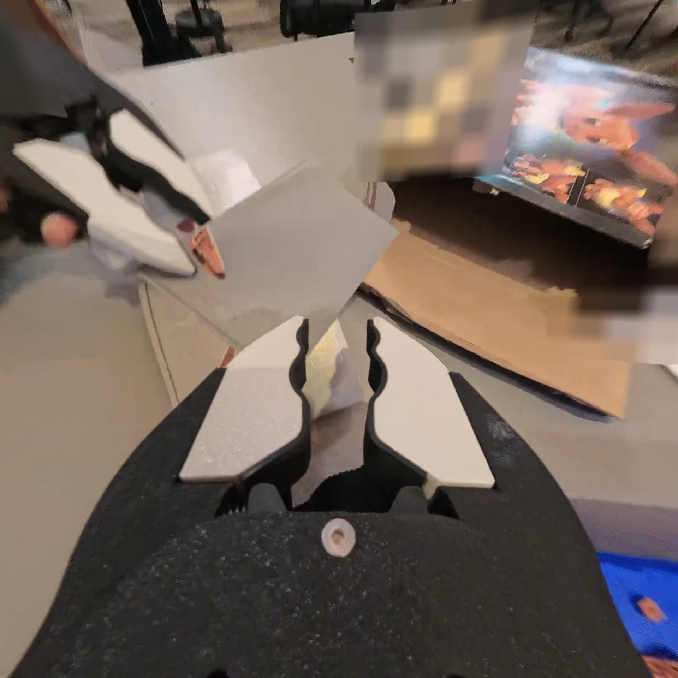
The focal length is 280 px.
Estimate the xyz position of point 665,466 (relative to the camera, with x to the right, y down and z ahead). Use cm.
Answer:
(23.2, 9.1, 20.2)

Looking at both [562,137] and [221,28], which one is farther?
[221,28]

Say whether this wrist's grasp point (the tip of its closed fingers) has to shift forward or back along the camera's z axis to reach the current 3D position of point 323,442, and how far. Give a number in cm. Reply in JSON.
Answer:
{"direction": "forward", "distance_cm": 6.1}

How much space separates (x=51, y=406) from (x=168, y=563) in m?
0.252

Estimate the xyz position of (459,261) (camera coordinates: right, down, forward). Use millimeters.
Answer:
(119, -76, 279)

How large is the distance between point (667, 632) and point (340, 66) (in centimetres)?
69.0

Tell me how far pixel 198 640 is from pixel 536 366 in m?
0.260

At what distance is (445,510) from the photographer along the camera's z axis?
6.2cm

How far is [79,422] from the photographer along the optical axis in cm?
20.8

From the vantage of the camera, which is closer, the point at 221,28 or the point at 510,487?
the point at 510,487

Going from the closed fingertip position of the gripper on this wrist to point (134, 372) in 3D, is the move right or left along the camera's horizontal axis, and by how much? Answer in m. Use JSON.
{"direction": "left", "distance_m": 0.162}

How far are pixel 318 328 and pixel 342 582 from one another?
151mm

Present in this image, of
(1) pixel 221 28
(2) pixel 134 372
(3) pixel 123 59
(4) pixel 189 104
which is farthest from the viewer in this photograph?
(1) pixel 221 28

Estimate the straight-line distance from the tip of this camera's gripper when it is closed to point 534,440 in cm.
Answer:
17.8

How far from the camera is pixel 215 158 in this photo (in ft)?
1.118

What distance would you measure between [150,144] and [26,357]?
196mm

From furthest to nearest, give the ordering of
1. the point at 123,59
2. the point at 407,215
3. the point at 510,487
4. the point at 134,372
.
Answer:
the point at 123,59, the point at 407,215, the point at 134,372, the point at 510,487

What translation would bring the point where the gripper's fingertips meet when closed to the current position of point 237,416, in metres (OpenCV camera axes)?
(-0.027, 0.029, -0.068)

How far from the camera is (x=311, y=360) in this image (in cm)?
23.3

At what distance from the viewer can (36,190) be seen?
14.1 centimetres

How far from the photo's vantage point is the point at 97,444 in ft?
0.662

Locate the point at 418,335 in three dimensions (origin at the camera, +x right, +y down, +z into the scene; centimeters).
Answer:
(6.9, -0.3, 24.6)

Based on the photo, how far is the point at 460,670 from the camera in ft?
0.123

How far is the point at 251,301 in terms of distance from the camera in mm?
186

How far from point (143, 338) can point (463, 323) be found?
27.2 centimetres

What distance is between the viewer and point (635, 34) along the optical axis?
2.335 meters

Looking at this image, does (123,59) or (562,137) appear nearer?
(562,137)
